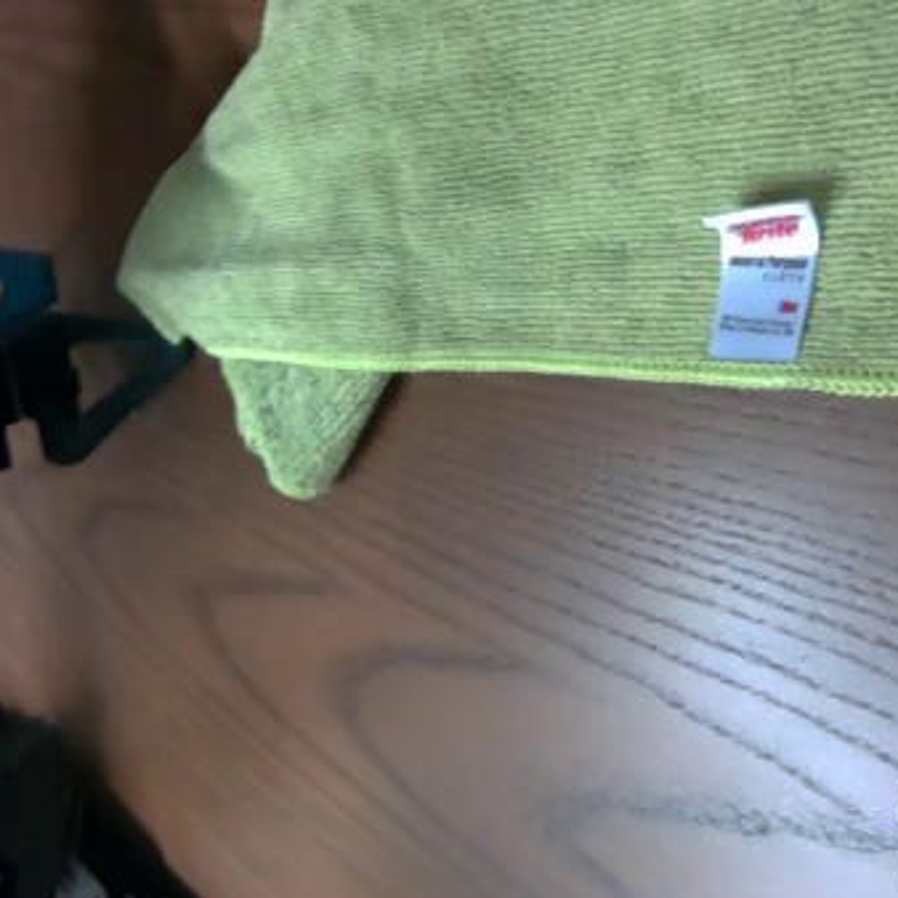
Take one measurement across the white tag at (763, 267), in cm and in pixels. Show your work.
Real size ≈ 3.1 cm
Edges: (761, 209), (767, 360)
Size in pixels = √((767 − 761)² + (360 − 209)²) = 151 px
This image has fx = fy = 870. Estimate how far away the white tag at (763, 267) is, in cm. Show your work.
Depth = focal length × real size ÷ size in pixels = 870 × 3.1 ÷ 151 = 17.9 cm
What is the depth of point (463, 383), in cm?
25.2
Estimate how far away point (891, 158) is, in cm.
16.4
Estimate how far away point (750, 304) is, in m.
0.18
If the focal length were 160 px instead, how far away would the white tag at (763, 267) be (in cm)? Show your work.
Depth = focal length × real size ÷ size in pixels = 160 × 3.1 ÷ 151 = 3.3 cm
